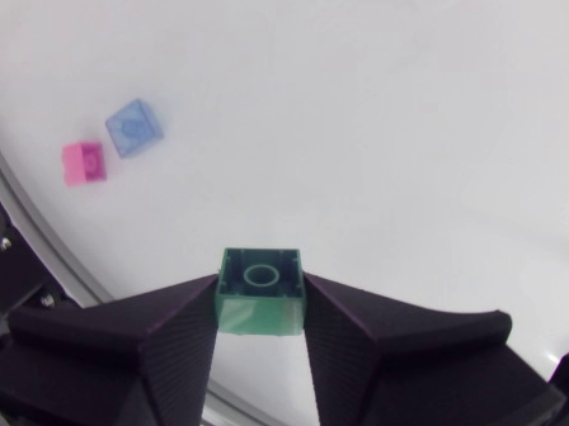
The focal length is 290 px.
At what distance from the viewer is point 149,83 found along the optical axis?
7.38 inches

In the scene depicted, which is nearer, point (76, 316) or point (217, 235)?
point (76, 316)

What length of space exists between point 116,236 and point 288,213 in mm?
142

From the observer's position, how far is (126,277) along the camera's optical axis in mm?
214

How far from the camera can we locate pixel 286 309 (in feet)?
0.301

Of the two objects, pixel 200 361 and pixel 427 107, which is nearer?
pixel 200 361

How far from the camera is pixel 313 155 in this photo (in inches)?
8.10

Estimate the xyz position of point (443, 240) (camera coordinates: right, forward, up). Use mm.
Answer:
(140, 225, -25)

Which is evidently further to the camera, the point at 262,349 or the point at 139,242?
the point at 262,349

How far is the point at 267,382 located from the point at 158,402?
0.237 m

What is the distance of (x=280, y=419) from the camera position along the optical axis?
0.255 metres

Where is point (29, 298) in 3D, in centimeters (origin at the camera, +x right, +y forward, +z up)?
(-18.8, 14.6, -6.7)

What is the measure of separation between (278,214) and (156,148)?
10.4cm

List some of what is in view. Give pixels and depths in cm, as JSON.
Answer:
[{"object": "green brick", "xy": [259, 277], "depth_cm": 10.2}]

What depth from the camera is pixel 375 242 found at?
0.221m

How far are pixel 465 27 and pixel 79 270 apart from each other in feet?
1.377

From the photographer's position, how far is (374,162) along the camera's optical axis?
20.9cm

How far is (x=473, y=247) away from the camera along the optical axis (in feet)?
0.754
